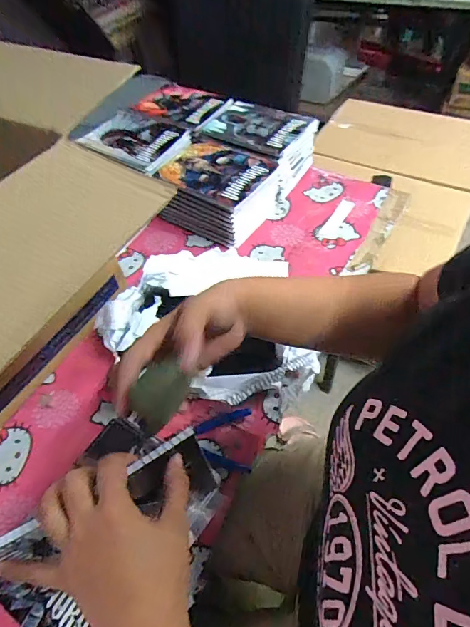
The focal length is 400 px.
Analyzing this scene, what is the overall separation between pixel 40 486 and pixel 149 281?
1.085ft

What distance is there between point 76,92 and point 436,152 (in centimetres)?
112.9

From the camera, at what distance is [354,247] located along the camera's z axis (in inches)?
29.57

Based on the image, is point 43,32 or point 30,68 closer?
point 30,68

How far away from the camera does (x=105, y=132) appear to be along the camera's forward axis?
2.727ft

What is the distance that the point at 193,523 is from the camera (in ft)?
1.40

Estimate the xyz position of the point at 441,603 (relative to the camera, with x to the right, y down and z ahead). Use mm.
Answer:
(89, 125, 171)

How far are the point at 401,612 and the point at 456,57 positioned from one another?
9.386 feet

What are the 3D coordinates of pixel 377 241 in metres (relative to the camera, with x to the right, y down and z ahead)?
(0.275, -0.139, 0.761)

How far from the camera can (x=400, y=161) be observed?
124.0 cm

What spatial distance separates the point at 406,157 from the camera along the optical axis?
49.11 inches

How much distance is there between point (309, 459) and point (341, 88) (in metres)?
2.39

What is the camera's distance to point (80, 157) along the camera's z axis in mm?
474

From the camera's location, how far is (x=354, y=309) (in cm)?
38.0

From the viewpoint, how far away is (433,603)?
17.3 cm

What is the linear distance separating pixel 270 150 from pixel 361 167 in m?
0.56

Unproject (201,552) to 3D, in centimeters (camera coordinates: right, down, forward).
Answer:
(-3.9, 28.4, 47.0)

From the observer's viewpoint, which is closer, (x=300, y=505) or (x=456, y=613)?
(x=456, y=613)

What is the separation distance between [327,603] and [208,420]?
13.39 inches

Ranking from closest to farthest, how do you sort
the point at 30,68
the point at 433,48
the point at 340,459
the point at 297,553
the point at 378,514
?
the point at 378,514, the point at 340,459, the point at 297,553, the point at 30,68, the point at 433,48

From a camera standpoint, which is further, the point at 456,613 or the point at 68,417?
the point at 68,417

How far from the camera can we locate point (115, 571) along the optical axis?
10.01 inches

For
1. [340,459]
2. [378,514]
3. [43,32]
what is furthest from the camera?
[43,32]
